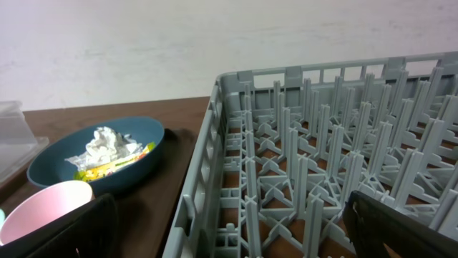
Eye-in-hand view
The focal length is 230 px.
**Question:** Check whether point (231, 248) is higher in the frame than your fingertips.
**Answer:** No

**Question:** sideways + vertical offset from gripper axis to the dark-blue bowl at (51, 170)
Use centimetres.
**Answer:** Left 27.5 cm, down 14.0 cm

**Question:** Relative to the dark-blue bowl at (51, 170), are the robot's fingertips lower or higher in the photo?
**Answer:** Lower

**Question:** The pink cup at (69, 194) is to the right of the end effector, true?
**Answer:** No

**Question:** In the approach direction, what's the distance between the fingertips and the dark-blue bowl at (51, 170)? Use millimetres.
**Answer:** ~226 mm

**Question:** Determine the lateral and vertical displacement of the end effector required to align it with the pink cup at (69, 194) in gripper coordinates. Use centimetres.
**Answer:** Left 16.5 cm, down 9.1 cm

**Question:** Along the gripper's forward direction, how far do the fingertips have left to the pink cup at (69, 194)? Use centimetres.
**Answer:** ~11.6 cm

